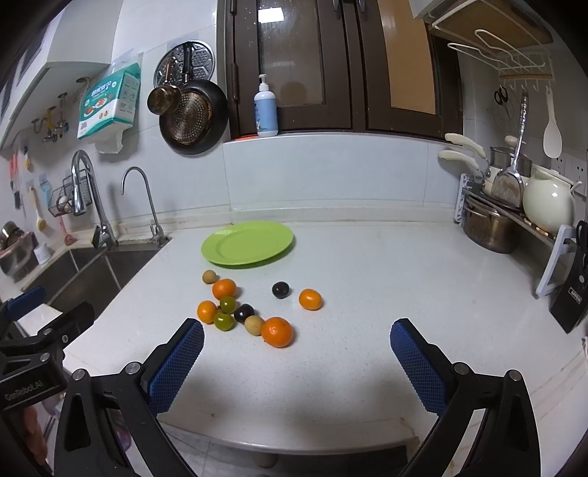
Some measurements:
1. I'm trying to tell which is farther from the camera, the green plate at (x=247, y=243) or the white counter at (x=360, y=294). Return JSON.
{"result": "green plate"}
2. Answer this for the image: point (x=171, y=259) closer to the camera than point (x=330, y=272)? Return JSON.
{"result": false}
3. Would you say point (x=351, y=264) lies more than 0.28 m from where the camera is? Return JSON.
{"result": true}
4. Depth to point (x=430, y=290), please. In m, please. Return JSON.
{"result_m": 0.353}
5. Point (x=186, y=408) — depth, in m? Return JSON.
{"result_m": 0.194}
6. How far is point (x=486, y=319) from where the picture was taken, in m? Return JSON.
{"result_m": 0.268}
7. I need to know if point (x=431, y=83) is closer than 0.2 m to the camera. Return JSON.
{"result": false}
